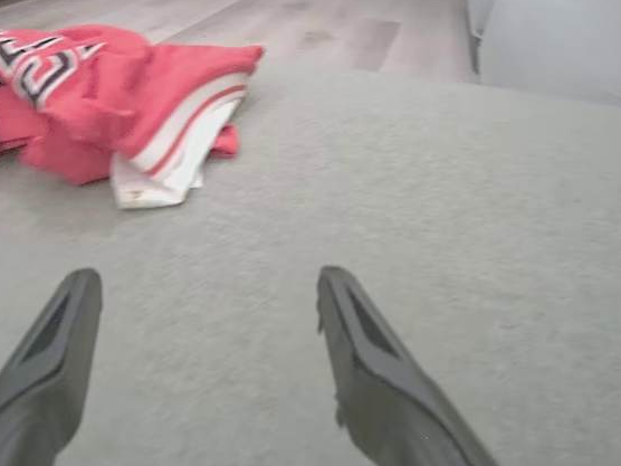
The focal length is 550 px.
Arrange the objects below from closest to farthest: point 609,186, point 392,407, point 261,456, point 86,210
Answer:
point 392,407
point 261,456
point 86,210
point 609,186

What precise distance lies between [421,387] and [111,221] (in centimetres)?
20.0

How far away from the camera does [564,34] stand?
0.89 metres

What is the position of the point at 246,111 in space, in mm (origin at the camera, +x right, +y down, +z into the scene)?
(-43, -81, 366)

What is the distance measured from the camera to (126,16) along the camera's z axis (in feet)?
6.65

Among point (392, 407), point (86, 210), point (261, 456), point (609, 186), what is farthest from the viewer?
point (609, 186)

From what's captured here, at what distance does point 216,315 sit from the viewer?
0.685 ft

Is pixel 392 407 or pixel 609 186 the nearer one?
pixel 392 407

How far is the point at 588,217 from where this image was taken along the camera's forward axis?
0.29 m

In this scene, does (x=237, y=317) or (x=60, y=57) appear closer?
(x=237, y=317)

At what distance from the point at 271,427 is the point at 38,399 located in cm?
11.7

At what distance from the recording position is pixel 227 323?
207 millimetres

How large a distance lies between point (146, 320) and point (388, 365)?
14.1cm

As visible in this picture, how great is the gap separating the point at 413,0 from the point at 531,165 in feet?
9.03

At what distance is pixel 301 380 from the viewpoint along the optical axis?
192 millimetres

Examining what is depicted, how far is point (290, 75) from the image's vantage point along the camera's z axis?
1.438 feet

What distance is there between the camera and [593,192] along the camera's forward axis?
310 mm

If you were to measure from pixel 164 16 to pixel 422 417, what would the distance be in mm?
2272

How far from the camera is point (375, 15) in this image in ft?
8.04

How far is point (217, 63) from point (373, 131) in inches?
4.16

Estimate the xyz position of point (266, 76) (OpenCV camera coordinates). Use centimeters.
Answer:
(-3.5, -12.3, 43.4)

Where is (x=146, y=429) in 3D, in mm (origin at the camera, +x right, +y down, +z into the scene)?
(-53, 64, 170)
